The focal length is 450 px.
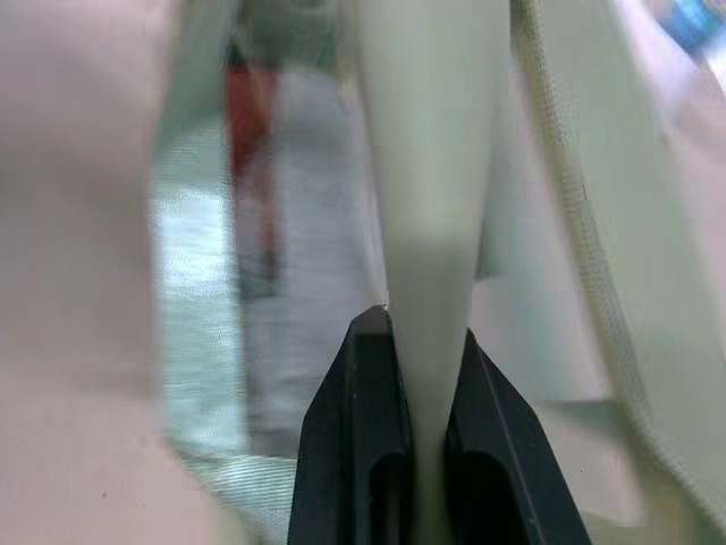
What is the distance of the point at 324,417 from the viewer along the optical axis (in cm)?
6.2

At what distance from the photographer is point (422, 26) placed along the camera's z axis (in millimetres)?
65

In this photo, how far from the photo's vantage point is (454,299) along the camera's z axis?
6.5cm

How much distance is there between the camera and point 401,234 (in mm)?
63

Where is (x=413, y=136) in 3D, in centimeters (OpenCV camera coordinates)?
(0.8, -1.9, 6.3)

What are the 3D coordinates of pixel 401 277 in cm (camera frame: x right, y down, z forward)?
(0.6, 0.1, 6.5)

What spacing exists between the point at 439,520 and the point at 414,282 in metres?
0.03

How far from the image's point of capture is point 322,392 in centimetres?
6.4

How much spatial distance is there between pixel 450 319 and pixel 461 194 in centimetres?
1.8

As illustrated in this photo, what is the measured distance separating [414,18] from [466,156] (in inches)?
0.85

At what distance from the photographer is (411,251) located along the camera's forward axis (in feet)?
0.20

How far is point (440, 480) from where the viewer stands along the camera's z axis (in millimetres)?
64

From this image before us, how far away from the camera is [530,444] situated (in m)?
0.06

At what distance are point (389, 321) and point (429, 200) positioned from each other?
0.068 feet

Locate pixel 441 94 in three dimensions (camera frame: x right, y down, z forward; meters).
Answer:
(0.012, -0.026, 0.064)

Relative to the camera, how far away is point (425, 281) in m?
0.06
